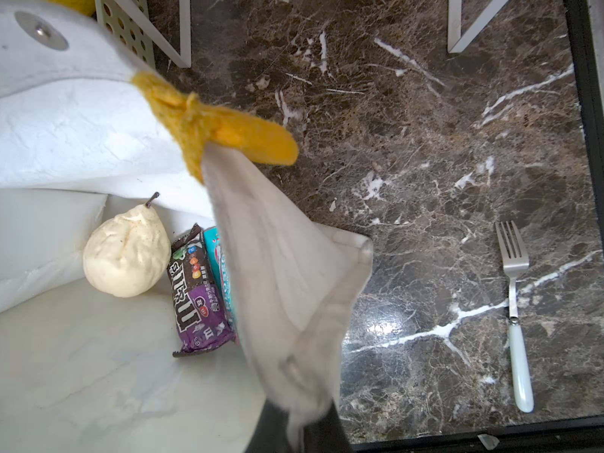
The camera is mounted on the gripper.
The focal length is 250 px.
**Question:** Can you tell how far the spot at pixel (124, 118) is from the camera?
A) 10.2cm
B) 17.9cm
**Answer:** A

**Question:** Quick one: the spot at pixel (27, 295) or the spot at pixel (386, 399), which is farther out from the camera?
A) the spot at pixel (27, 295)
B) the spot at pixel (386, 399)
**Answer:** B

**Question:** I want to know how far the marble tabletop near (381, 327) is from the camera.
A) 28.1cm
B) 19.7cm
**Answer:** A

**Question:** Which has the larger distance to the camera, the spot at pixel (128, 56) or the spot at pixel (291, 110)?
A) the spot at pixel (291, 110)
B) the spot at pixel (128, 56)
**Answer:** A

